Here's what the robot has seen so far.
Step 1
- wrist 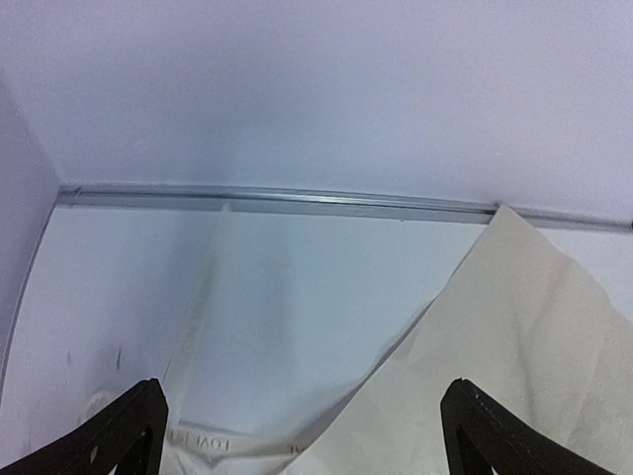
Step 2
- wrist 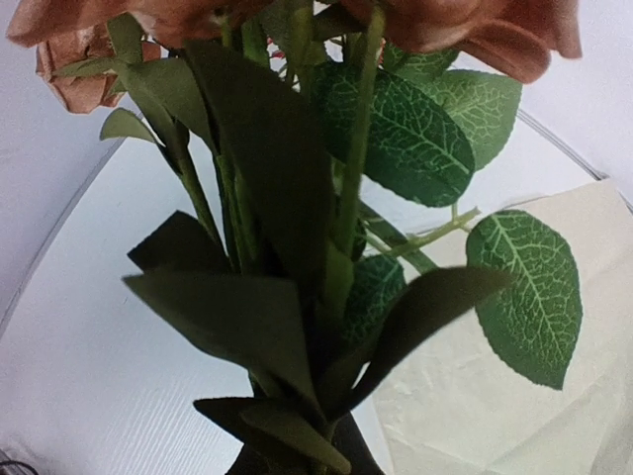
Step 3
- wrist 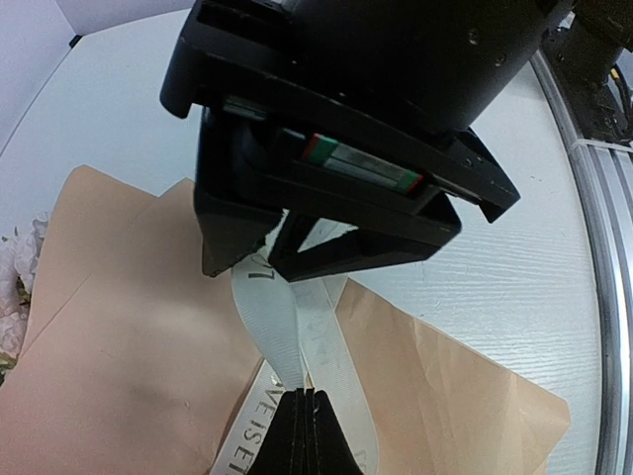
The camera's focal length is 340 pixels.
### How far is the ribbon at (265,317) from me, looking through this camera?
Looks like 11.9 centimeters.

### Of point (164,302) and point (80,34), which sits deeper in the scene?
I think point (80,34).

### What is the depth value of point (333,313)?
17.5 centimeters, roughly.

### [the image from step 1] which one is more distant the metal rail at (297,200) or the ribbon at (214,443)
The metal rail is the more distant one.

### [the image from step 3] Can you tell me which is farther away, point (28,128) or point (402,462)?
Point (28,128).

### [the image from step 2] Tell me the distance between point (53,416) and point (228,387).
Around 19.1 centimeters, point to point.

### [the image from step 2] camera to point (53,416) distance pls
I'd estimate 23.2 centimeters.

